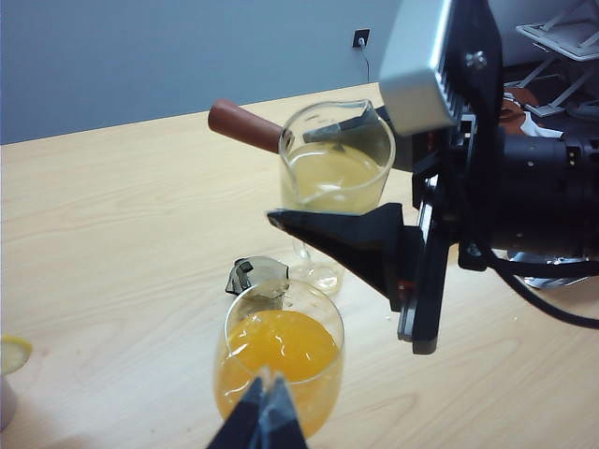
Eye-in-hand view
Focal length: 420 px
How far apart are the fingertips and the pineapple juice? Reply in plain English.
I estimate 139 mm.
